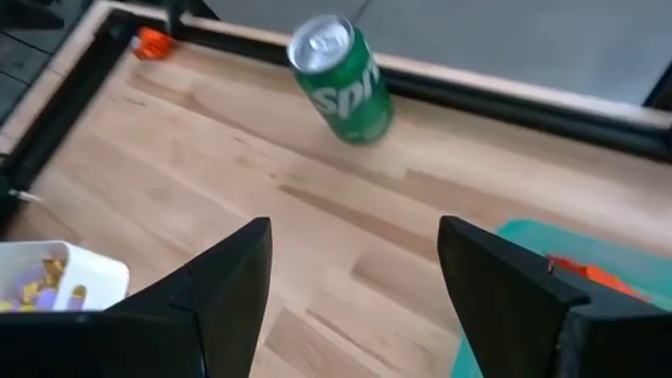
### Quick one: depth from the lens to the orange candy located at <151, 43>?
55.6 centimeters or so.

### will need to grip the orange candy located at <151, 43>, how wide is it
Best guess: 5.0 centimeters.

